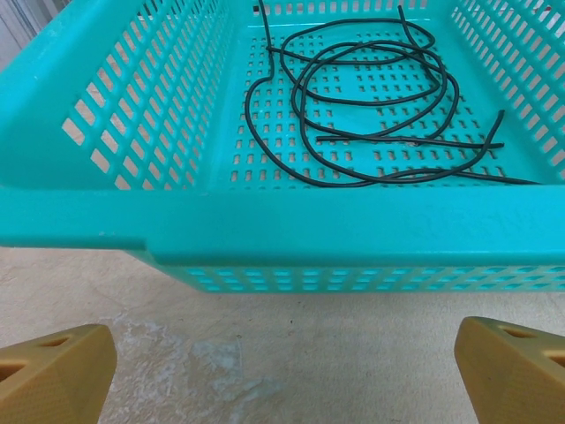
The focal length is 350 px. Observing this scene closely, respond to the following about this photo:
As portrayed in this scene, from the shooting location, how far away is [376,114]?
0.244 meters

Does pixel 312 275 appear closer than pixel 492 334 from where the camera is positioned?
No

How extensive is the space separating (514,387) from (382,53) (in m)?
0.286

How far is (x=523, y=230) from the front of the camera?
2.43 inches

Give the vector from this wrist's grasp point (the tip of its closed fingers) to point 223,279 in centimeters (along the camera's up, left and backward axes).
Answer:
(0.8, 2.2, -3.6)

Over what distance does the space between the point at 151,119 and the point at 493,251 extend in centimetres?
15.9

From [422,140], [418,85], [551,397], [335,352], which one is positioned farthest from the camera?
[418,85]

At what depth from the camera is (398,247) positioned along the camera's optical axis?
6.2 cm

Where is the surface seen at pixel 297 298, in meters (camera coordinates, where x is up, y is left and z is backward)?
(-0.042, -0.009, -0.165)

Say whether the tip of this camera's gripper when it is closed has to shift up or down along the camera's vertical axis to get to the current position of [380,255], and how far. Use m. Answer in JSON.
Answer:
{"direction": "up", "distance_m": 0.026}

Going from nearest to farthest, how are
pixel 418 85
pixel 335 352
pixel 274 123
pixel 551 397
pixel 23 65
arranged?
pixel 551 397 → pixel 23 65 → pixel 335 352 → pixel 274 123 → pixel 418 85

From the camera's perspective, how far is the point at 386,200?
6.5cm

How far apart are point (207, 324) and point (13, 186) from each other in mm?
99

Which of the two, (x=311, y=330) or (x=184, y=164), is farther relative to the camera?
(x=184, y=164)

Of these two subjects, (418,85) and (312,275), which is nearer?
(312,275)

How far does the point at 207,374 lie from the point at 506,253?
0.128 m

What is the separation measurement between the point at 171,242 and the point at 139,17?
0.159 meters

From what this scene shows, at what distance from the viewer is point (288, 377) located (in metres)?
0.144

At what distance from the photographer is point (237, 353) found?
151 mm

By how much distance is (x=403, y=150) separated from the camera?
0.722ft

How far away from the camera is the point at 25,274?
18.2 cm

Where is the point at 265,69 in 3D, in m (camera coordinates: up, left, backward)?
(0.118, 0.012, -0.289)

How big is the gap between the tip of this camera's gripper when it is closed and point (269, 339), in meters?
0.065

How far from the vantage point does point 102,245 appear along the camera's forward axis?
0.217 feet

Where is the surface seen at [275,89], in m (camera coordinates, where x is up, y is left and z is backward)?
(0.094, 0.002, -0.269)

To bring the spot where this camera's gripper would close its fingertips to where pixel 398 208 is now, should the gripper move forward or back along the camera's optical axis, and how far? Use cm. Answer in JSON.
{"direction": "back", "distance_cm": 3.0}
